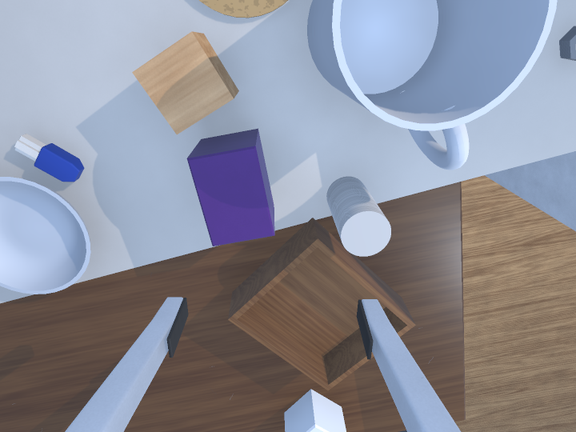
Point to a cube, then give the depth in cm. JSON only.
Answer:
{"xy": [186, 82], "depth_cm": 21.5}

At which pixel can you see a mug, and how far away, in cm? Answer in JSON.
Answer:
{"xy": [429, 60], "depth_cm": 24.4}

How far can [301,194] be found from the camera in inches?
11.34

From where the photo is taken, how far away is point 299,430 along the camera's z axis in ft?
1.135

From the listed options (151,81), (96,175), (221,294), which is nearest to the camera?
(151,81)

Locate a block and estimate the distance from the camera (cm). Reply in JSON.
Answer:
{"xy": [233, 187], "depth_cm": 22.9}

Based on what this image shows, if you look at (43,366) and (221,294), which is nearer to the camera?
(221,294)

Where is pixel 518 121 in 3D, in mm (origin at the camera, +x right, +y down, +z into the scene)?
(163, -67, 272)

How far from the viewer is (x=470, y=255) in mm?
1348

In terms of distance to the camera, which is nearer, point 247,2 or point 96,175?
point 247,2

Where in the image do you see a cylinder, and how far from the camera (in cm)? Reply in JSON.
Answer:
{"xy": [358, 218], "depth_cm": 22.6}

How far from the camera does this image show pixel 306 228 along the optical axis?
11.47 inches

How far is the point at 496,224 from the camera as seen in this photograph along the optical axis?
4.269 ft

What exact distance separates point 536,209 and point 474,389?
0.823 m

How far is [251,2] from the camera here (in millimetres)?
232

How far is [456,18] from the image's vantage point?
216 millimetres

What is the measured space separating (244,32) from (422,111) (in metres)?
0.126

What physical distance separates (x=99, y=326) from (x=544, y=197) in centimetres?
78.5

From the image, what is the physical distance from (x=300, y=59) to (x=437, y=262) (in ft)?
0.637

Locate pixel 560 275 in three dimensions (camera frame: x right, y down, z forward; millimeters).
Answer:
(991, 217, 1398)

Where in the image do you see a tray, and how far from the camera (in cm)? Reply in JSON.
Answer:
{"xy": [314, 305], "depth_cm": 32.6}

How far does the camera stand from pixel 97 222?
0.290m

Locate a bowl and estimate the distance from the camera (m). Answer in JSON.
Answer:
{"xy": [39, 238], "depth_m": 0.289}
